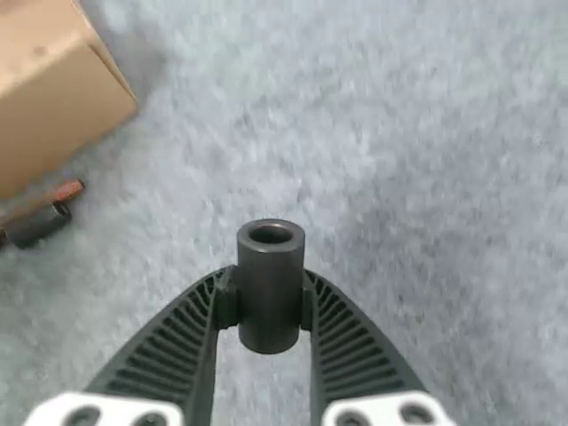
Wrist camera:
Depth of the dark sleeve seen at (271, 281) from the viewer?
Around 11.3 centimeters

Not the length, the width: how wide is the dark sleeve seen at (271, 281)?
Around 2.1 centimeters

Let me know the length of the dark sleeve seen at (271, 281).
Around 4.2 centimeters

